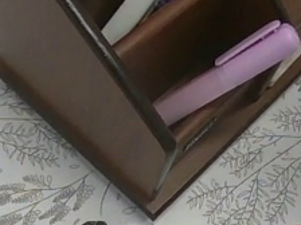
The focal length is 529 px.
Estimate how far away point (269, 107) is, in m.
0.381
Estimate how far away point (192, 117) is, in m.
0.302
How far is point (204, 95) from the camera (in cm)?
29.5
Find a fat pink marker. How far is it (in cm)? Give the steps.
Pixel: (230, 71)
Edge pixels: (218, 58), (237, 86)
Apparent size = √((237 - 218)² + (86 - 58)²) = 34 px
Real size ≈ 1.8 cm
Distance from the camera = focal length · real size / apparent size = 529 · 1.8 / 34 = 28.0 cm
